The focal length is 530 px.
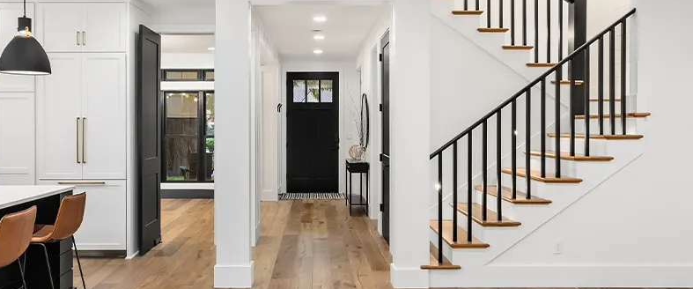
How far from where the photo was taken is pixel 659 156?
436cm

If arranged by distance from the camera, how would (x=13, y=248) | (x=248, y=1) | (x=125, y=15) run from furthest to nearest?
(x=125, y=15) > (x=248, y=1) > (x=13, y=248)

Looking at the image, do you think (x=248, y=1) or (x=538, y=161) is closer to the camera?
(x=248, y=1)

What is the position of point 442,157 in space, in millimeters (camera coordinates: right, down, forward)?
(835, 113, 4777)

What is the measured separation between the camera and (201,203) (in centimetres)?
876

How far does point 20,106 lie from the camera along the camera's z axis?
4867mm

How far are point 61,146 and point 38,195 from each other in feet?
6.25

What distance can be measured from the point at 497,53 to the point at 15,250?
445 centimetres

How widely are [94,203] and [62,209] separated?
1.92 m

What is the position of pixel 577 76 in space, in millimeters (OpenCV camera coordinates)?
(2265, -674, 5463)

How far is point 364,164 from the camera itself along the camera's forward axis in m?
7.97

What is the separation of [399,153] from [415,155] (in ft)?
0.40

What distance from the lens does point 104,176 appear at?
16.3ft

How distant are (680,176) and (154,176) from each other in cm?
479

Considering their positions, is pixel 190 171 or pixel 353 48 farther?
pixel 190 171

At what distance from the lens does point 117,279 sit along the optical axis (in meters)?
4.26

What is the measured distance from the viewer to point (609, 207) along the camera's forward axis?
433 centimetres

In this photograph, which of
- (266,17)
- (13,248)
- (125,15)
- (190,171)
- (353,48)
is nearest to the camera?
(13,248)

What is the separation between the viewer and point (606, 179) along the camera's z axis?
14.2 feet

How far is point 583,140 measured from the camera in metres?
4.57

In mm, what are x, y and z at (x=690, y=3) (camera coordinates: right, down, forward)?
(2682, -1107, 4401)

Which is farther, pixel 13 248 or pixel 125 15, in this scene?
pixel 125 15

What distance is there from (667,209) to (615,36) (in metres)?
1.49
